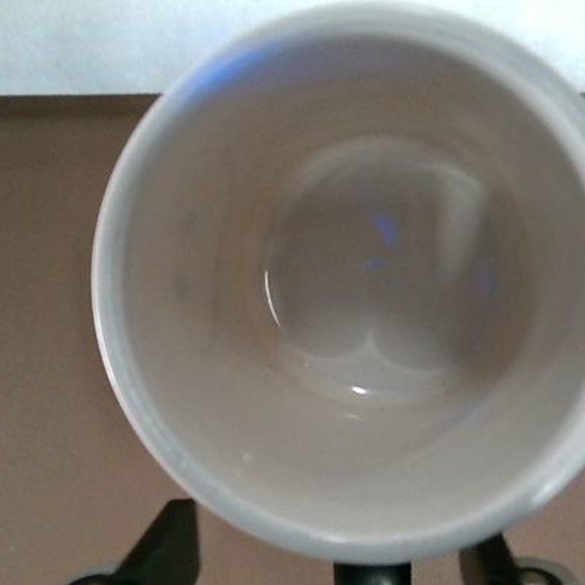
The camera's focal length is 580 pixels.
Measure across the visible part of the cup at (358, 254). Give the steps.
Actual span ~ 9.7 cm
Edges: (243, 37), (503, 528)
Apparent span = sqrt((503 - 243)**2 + (528 - 37)**2) = 556 px
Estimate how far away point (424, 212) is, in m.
0.176
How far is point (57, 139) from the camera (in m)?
0.181
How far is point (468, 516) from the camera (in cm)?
9.9
